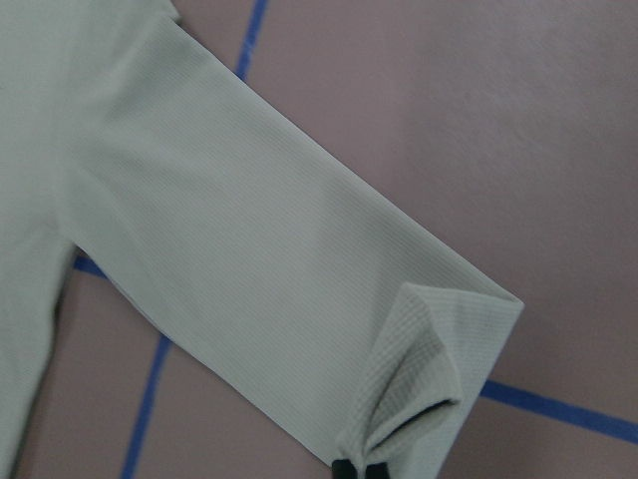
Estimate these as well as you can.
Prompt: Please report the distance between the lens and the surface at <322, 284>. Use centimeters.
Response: The surface at <322, 284> sits about 29.9 cm away.

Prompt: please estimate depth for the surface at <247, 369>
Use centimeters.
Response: The surface at <247, 369> sits about 30.3 cm away.

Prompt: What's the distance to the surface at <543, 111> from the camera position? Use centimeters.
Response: It's roughly 28.3 cm from the lens.

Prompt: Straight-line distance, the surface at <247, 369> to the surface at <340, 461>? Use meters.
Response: It's about 0.143 m.

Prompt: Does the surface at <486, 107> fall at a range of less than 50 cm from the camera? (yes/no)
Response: Yes.

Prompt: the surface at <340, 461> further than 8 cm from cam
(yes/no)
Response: Yes.

